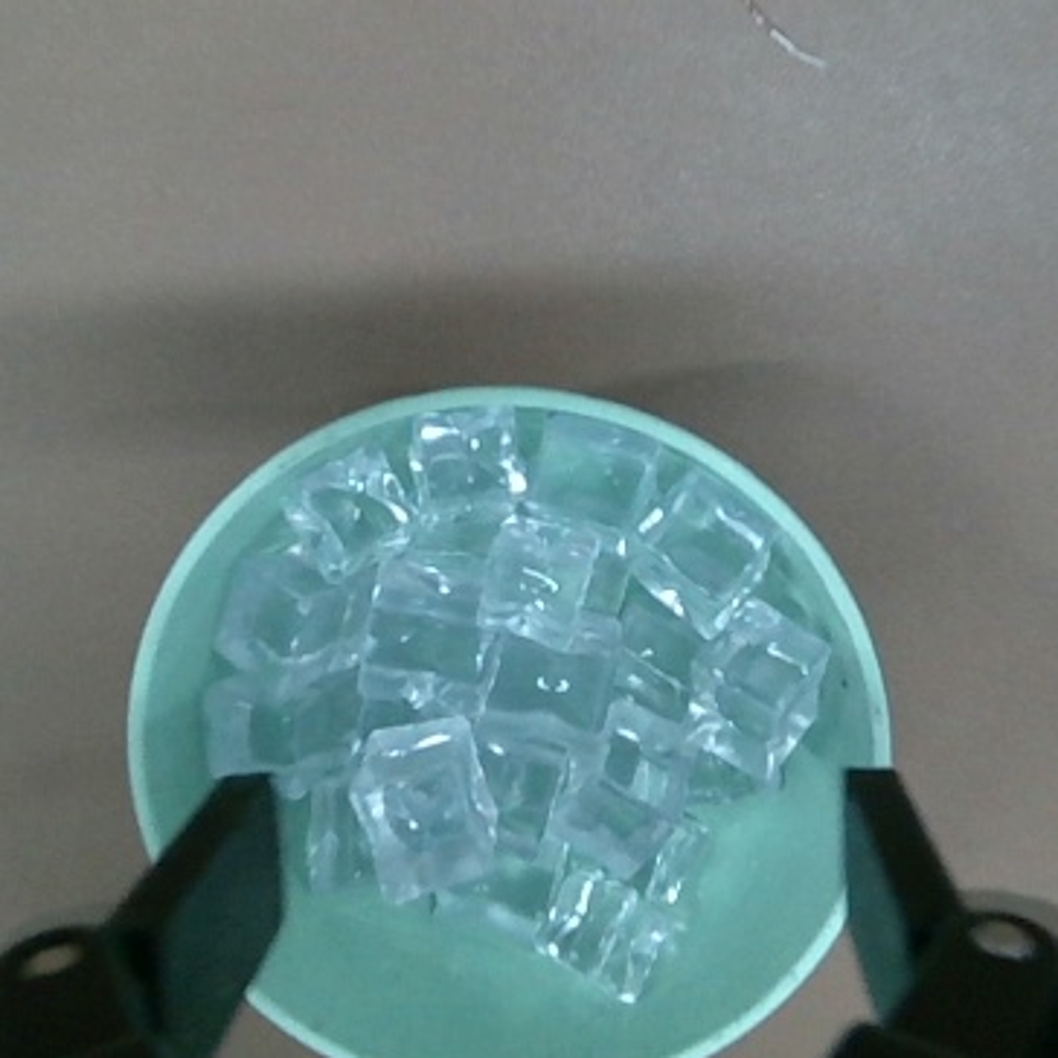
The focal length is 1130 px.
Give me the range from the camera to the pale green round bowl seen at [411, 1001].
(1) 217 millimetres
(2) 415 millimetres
1
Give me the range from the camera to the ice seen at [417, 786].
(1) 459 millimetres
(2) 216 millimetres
2
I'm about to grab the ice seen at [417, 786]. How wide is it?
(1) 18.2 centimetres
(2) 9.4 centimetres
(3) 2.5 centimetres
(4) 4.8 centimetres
3
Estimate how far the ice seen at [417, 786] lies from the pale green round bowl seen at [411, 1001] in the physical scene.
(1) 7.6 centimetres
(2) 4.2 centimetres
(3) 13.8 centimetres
2
